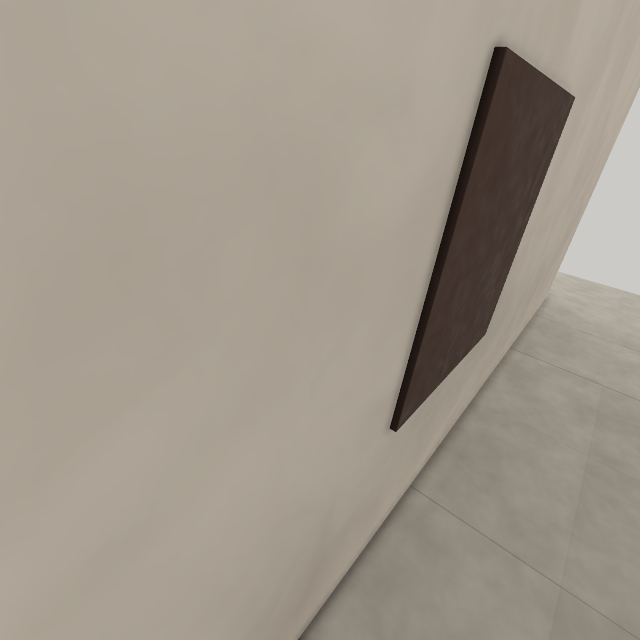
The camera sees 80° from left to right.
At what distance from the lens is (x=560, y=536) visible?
44.16 inches

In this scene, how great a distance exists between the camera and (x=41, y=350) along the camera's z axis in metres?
0.185

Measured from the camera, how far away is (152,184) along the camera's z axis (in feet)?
0.643

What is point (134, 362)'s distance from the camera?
0.229m

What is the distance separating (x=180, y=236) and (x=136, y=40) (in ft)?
0.300

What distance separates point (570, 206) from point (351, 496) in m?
1.712

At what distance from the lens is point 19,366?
180 mm

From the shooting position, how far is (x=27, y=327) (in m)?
0.176

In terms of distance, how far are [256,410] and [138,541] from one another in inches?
5.23

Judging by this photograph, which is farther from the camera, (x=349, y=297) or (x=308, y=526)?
(x=308, y=526)

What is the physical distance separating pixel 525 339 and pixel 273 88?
7.574 ft

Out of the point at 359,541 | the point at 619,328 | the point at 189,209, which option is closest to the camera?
the point at 189,209

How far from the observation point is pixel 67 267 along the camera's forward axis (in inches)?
7.07

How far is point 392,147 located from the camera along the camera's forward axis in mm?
362

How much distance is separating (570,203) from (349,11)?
183.4 cm

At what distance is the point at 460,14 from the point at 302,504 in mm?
601

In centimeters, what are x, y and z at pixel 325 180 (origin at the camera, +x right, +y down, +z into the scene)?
(0.4, -11.1, 30.3)

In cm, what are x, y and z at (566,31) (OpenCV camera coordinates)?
(42.3, -49.5, 65.5)

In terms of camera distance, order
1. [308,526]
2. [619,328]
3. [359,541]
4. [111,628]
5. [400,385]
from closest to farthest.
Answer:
[111,628] → [308,526] → [400,385] → [359,541] → [619,328]

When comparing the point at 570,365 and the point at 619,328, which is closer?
the point at 570,365

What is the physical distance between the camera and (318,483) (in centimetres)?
55.7

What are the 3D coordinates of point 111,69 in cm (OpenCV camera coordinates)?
(-8.9, -10.7, 16.3)

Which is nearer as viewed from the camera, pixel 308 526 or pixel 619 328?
pixel 308 526
